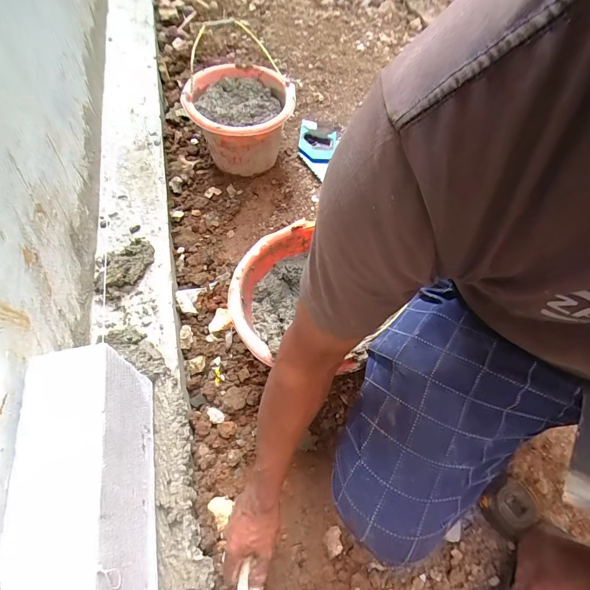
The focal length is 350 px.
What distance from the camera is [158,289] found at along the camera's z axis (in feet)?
2.57

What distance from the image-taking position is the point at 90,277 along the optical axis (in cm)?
77.7

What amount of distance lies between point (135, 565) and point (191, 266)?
1.902 feet

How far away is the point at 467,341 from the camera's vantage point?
1.240 ft

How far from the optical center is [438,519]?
0.34m

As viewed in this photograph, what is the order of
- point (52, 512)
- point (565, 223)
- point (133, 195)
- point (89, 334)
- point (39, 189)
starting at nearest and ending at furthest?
point (565, 223), point (52, 512), point (39, 189), point (89, 334), point (133, 195)

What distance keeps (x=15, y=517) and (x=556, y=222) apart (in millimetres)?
564

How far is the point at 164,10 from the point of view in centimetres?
168.2

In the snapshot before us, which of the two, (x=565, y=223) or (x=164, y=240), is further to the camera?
(x=164, y=240)

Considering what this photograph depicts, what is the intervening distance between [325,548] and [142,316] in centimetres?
56.2

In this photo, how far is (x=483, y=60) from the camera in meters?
0.15

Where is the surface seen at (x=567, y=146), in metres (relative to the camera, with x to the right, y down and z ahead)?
(0.122, -0.066, 0.156)

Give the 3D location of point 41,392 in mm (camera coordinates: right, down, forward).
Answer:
(-328, 126, 451)

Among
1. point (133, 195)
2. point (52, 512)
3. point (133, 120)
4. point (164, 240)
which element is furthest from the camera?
point (133, 120)

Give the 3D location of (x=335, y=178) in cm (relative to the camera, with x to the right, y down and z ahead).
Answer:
(2.8, -7.9, 23.5)

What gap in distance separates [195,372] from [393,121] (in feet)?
2.12

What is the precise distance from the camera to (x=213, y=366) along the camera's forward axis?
0.74 metres

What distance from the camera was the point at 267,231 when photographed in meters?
0.91

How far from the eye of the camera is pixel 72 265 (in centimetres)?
70.2

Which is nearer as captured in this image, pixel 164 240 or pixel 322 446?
pixel 322 446

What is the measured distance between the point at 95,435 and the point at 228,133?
68.6 centimetres

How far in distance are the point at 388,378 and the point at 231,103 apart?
83.5cm

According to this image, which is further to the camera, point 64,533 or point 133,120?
point 133,120
